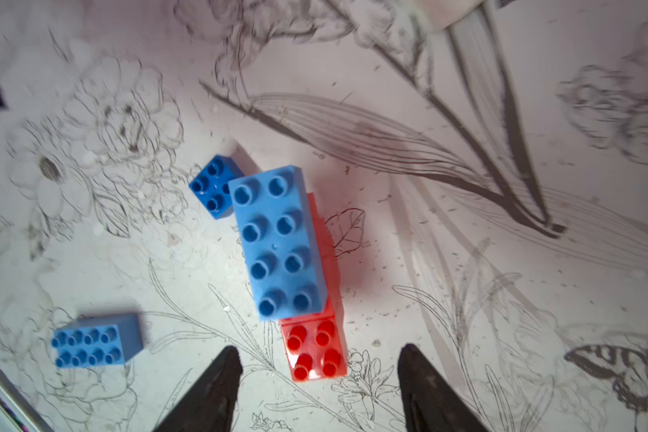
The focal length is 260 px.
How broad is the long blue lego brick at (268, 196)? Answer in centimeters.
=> Around 3.4 centimeters
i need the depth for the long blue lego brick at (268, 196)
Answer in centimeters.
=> Around 11.7 centimeters
